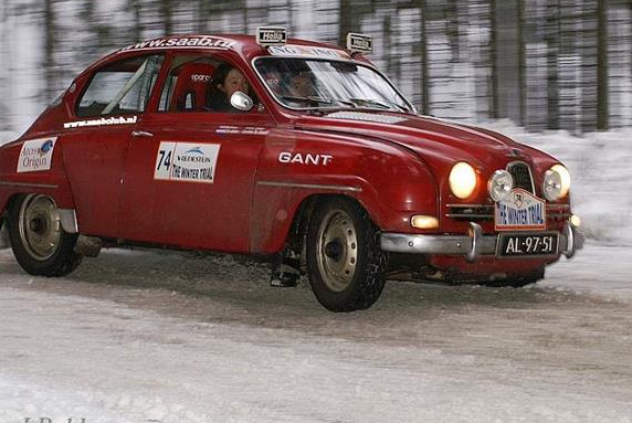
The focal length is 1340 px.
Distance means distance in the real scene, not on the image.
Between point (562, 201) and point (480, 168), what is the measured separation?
86cm

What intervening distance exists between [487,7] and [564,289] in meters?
5.56

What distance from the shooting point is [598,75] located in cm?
1285

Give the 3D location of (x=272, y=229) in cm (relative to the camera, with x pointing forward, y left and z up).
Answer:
(750, 24, -10)

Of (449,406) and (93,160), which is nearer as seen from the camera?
(449,406)

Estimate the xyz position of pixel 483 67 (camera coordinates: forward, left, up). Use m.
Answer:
(13.49, -1.68, 1.44)

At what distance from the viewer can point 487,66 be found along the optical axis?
13.5 m

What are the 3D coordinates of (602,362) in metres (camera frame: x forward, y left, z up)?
(5.98, -1.28, -0.67)

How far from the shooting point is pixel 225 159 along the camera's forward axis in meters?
7.73

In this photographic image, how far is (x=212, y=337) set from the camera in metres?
6.56

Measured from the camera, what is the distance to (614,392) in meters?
5.36

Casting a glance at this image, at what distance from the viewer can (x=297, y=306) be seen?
761cm

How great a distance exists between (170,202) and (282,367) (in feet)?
8.01

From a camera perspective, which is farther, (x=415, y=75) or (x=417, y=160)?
(x=415, y=75)

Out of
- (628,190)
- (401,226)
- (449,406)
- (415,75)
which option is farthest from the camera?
(415,75)

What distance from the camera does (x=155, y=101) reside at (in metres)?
8.38

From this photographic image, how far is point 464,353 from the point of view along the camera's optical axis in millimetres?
6156

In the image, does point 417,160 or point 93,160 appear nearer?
point 417,160

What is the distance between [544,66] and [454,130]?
5.93m

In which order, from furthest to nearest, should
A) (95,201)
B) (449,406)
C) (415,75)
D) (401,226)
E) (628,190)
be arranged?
(415,75) → (628,190) → (95,201) → (401,226) → (449,406)

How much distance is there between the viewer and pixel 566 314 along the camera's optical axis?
7329 millimetres

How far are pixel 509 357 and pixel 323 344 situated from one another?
0.90 meters

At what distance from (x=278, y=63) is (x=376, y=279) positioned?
167cm
